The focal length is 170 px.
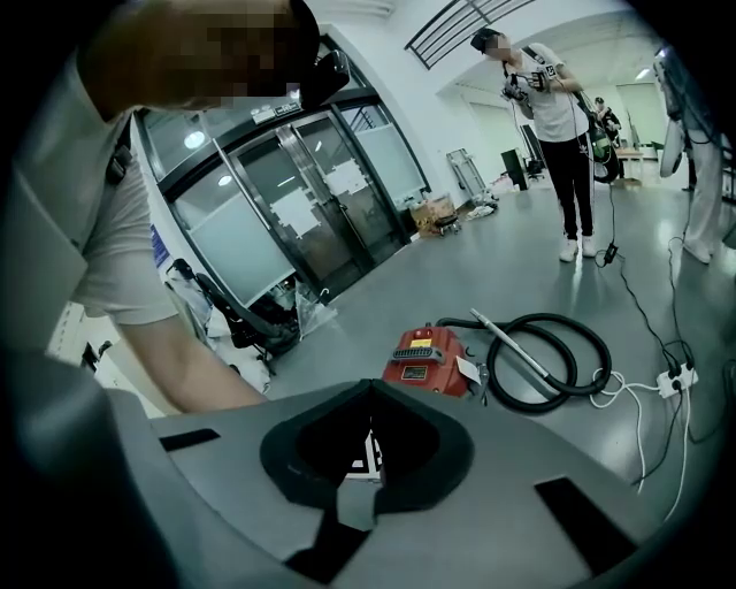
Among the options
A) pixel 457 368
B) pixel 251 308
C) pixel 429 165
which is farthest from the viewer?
pixel 429 165

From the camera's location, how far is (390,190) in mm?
2425

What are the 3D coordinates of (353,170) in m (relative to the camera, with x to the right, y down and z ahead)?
(-0.230, -1.669, 2.107)

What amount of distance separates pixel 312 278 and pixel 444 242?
177.9 cm

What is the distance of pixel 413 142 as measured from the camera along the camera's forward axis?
7.316 ft

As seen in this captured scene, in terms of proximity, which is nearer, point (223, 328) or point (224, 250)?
point (223, 328)

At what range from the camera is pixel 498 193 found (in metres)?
2.775

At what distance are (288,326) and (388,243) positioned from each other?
1.819 metres

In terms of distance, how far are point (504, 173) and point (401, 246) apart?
12.076 feet

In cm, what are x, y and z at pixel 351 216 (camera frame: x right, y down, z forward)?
(-25.8, -102.2, 224.5)

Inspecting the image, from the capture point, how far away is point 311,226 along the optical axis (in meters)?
2.059

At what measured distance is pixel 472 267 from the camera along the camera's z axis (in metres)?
1.362

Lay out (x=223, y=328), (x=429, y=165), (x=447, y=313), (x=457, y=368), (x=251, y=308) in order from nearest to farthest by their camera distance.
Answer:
(x=457, y=368)
(x=447, y=313)
(x=223, y=328)
(x=251, y=308)
(x=429, y=165)

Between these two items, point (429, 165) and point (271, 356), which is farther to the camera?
point (429, 165)

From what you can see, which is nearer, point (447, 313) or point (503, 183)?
point (447, 313)

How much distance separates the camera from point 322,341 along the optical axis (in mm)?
1595

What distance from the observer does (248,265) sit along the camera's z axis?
6.116 feet

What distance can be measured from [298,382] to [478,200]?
3.598 metres

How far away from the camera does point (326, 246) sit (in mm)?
2200

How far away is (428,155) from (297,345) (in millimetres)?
3266

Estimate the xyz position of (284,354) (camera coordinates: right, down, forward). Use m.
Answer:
(-0.939, 0.688, 1.736)

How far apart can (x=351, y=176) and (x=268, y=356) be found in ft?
8.232

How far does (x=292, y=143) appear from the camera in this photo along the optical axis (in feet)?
5.637
